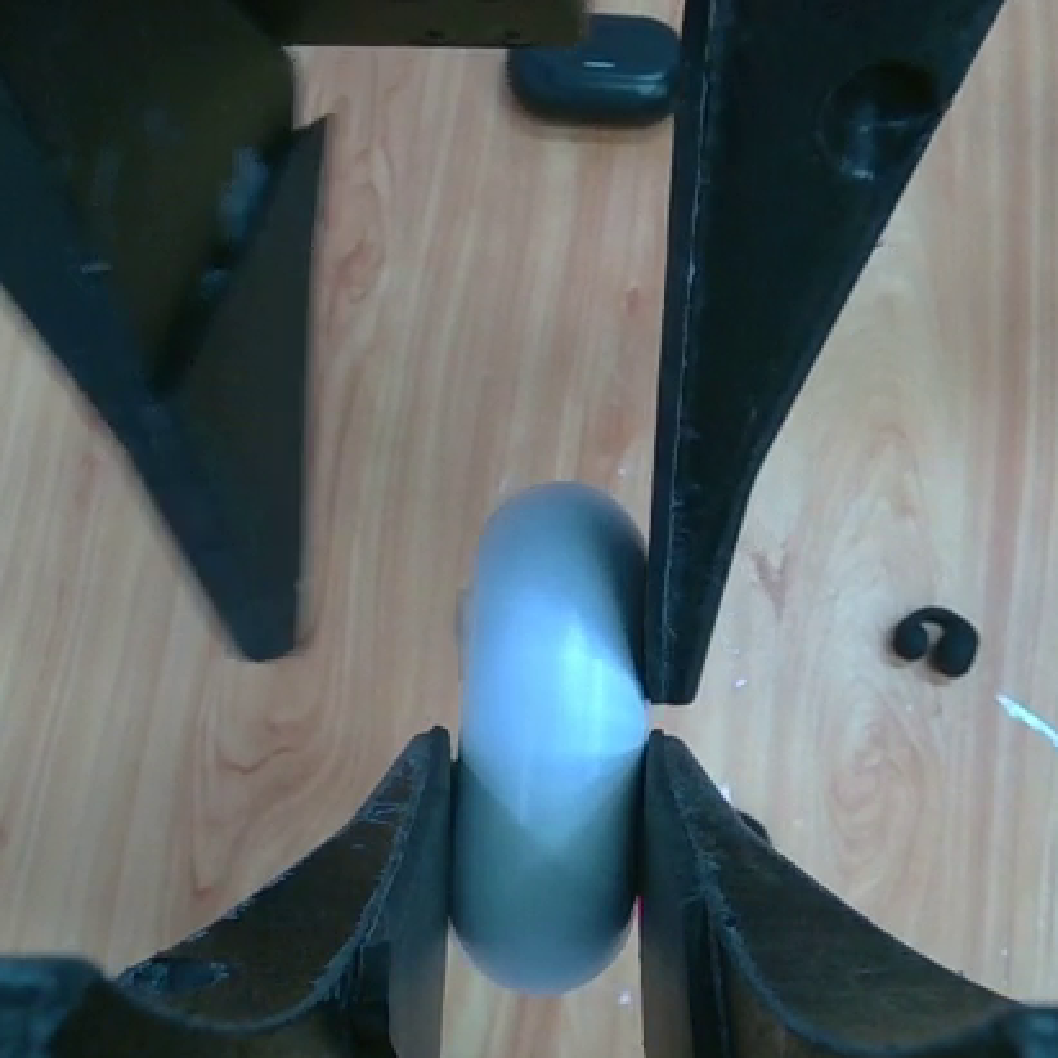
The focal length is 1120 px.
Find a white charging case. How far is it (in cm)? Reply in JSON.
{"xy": [549, 773], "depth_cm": 12.8}
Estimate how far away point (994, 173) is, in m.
0.41
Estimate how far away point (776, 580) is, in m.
0.38
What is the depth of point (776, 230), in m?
0.09
